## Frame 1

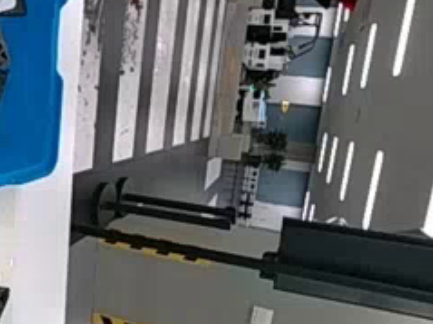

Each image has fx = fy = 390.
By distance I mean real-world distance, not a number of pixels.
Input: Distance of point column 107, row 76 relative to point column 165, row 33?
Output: Around 1.25 meters, point to point.
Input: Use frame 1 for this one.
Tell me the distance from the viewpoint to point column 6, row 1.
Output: Approximately 0.35 meters.
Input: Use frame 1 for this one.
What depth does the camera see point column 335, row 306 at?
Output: Point column 335, row 306 sits about 2.45 meters away.
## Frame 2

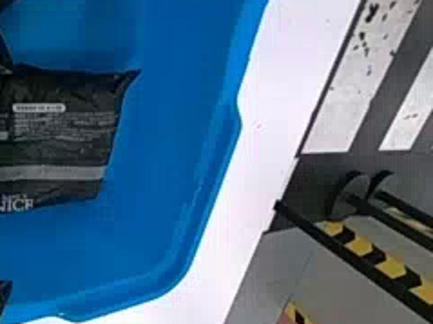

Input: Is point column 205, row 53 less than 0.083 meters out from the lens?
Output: Nope
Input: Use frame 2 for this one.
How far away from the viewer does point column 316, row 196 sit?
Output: Depth: 2.19 meters.
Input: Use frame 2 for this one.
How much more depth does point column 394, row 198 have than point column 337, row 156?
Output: Around 0.39 meters, I think.
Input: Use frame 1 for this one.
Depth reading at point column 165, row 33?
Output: Point column 165, row 33 sits about 3.51 meters away.
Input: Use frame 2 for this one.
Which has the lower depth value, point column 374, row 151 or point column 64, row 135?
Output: Point column 64, row 135.
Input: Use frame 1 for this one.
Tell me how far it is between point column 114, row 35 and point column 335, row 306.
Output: Just about 2.17 meters.
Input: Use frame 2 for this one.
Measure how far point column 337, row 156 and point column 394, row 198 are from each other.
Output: approx 0.63 meters
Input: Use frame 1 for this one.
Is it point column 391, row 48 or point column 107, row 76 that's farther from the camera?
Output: That's point column 391, row 48.
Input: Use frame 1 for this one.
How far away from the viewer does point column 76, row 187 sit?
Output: Maybe 2.24 meters.
